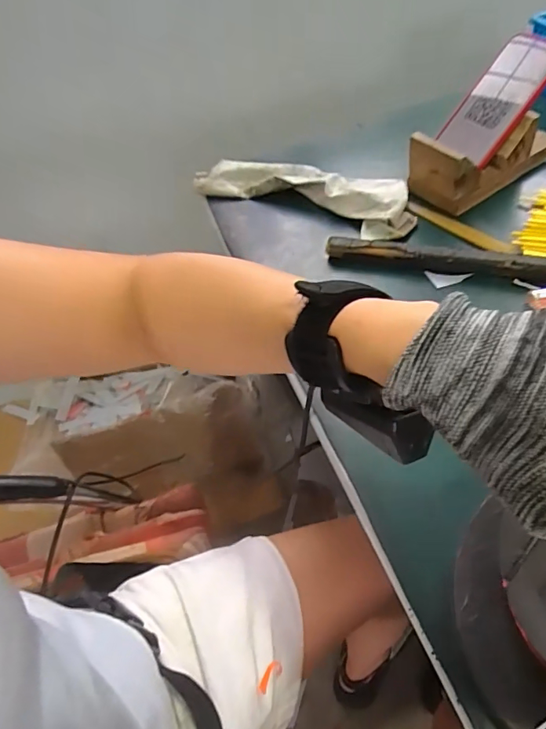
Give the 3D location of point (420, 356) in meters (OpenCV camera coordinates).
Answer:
(0.056, -0.002, 0.171)

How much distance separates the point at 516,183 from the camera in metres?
0.574

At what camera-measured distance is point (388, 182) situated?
1.900 ft

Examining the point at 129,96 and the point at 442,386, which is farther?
the point at 129,96

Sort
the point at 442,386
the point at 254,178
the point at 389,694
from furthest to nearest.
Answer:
1. the point at 389,694
2. the point at 254,178
3. the point at 442,386

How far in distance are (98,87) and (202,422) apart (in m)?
0.695

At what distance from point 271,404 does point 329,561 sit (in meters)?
0.383

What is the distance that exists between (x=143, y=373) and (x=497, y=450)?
1030 mm

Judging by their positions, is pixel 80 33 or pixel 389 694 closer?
pixel 389 694

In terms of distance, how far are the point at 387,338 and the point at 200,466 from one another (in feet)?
2.412

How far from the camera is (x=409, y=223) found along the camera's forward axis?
1.753 feet

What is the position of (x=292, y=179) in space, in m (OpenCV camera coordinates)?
(0.029, -0.217, 0.596)

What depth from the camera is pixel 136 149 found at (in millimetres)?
1125

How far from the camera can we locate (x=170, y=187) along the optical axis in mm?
1184

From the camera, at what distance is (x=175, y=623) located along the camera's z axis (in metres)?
0.462

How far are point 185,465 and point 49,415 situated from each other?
0.337 meters

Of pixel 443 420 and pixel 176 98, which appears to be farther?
pixel 176 98

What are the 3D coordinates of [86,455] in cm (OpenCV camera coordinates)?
(-30.2, 16.0, 84.8)

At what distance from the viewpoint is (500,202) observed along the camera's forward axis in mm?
550

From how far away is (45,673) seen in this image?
0.285 metres

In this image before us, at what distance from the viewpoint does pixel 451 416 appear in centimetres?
16.6

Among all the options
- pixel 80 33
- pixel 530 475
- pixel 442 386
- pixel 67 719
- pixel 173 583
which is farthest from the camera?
pixel 80 33

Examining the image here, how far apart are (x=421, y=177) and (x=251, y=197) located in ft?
0.680
